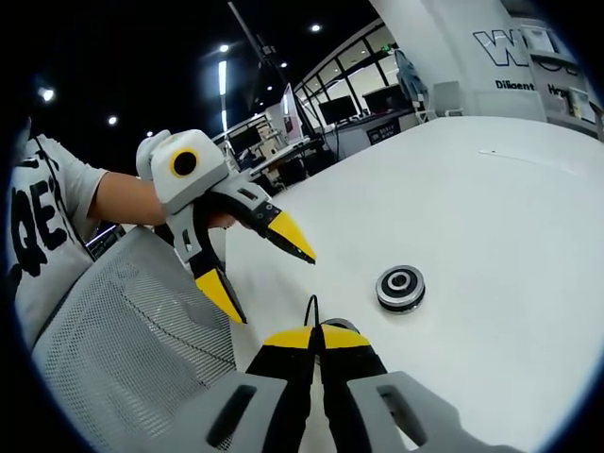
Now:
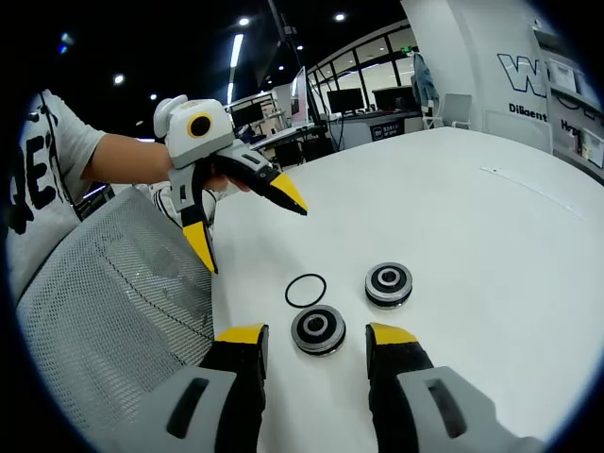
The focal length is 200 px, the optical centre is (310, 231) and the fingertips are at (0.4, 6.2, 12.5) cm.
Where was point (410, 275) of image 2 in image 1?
[420, 275]
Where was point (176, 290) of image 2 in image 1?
[198, 321]
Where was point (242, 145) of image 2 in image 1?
[238, 176]
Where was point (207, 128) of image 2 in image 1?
[193, 165]
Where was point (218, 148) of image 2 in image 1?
[212, 184]
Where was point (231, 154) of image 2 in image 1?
[227, 189]
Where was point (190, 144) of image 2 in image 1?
[178, 186]
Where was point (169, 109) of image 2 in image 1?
[150, 149]
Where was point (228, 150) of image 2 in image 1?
[224, 184]
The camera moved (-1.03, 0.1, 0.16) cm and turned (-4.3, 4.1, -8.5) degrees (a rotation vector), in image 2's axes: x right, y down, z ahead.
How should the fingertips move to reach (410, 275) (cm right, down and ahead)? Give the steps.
Same point in image 1: (420, 275)
Lens distortion: too large to triangulate
Estimated depth ≈ 15.4 cm
Right of the camera ≈ 8.6 cm
Down from the camera ≈ 3.7 cm
Offset = (right, down, depth) - fingertips = (8.6, 3.7, 15.4) - (0.4, 6.2, 12.5) = (8.2, -2.5, 2.9) cm
Between the fingers? no
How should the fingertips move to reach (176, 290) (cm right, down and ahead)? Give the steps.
Same point in image 1: (198, 321)
Lens distortion: too large to triangulate
Estimated depth ≈ 20.4 cm
Right of the camera ≈ -16.9 cm
Down from the camera ≈ 7.4 cm
Offset = (right, down, depth) - fingertips = (-16.9, 7.4, 20.4) - (0.4, 6.2, 12.5) = (-17.3, 1.2, 7.9) cm
Between the fingers? no
